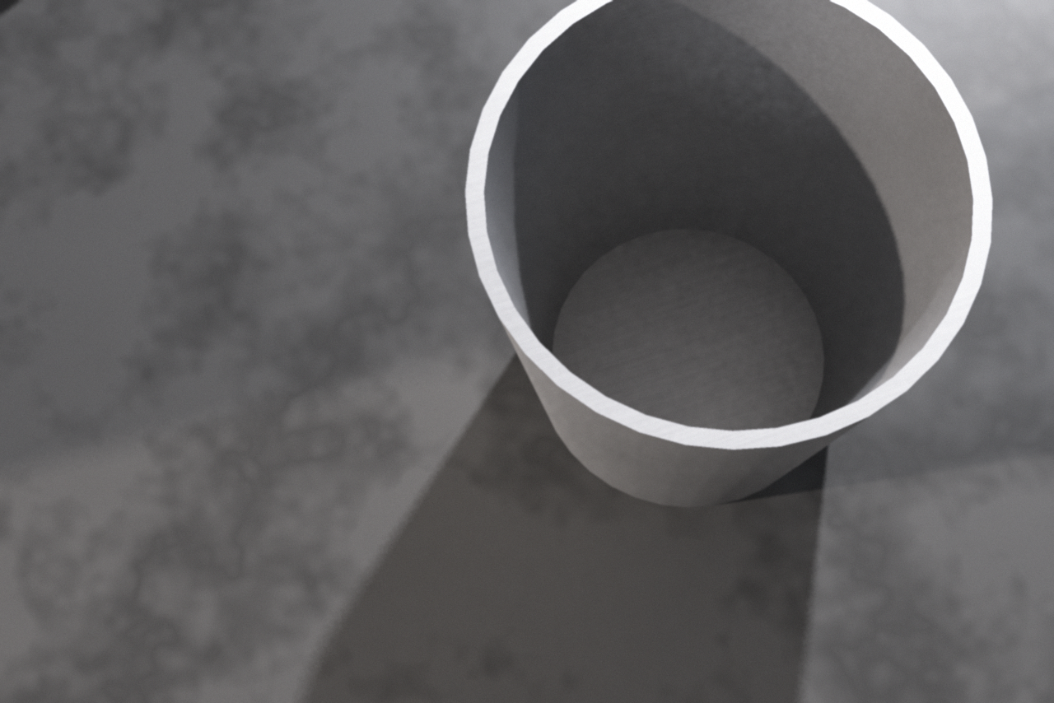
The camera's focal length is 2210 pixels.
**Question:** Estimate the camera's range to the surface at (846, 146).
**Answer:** I'd estimate 403 millimetres.

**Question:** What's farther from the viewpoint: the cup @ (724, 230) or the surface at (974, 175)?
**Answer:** I'd go with the cup @ (724, 230).

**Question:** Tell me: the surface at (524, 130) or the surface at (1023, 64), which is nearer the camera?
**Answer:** The surface at (524, 130) is closer to the camera.

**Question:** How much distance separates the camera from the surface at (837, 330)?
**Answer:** I'd estimate 435 millimetres.

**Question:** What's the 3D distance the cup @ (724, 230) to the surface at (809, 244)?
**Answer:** Estimated: 22 millimetres.

